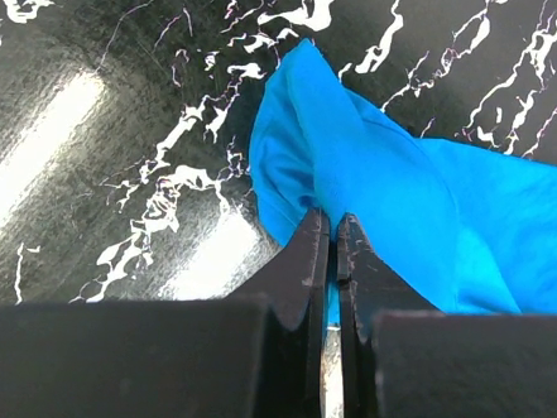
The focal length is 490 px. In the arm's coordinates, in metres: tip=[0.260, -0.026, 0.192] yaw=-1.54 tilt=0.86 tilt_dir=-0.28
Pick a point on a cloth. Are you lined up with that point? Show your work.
Cloth: pixel (489, 231)
Spot straight below the gripper: (242, 177)
Offset right in the picture ~ 0.182 m
Offset up in the picture ~ -0.043 m
Picture right, in the arm's axes = (cos(yaw), sin(yaw)) = (cos(-1.54), sin(-1.54)) = (0.031, -1.000)
Picture up, in the arm's axes = (-sin(yaw), cos(yaw)) = (1.000, 0.031)
Move = offset right * picture right + offset up * picture up = 0.182 * (0.031, -1.000) + (-0.043) * (1.000, 0.031) = (-0.037, -0.183) m
Goal = tip + move = (0.260, -0.026) + (-0.037, -0.183) = (0.223, -0.209) m
Length of the move = sqrt((-0.037)**2 + (-0.183)**2) = 0.187 m
Lined up (within 0.02 m)? 0.187 >= 0.02, so no
